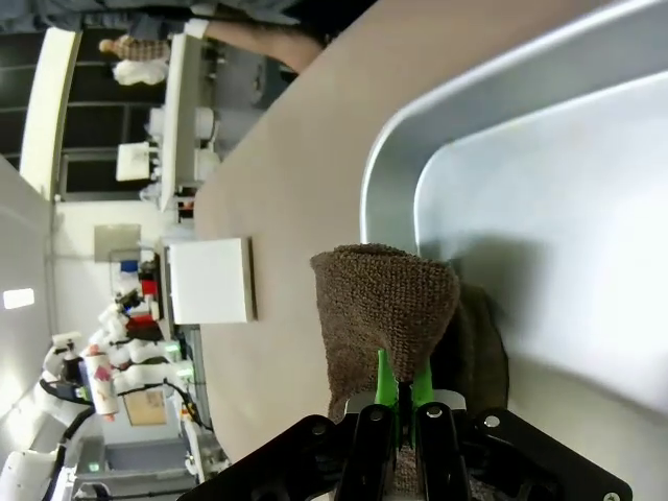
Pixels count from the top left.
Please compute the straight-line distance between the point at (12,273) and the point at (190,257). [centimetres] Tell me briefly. Looks like 417.2 cm.
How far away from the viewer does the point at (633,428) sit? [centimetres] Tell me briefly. Maybe 9.5 cm.
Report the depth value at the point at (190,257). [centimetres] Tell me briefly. Close to 45.8 cm.
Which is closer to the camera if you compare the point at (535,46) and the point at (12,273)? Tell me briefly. Closer: the point at (535,46)
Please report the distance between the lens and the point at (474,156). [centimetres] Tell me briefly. Roughly 16.2 cm from the viewpoint.
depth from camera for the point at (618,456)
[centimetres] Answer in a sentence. Its depth is about 9.9 cm.
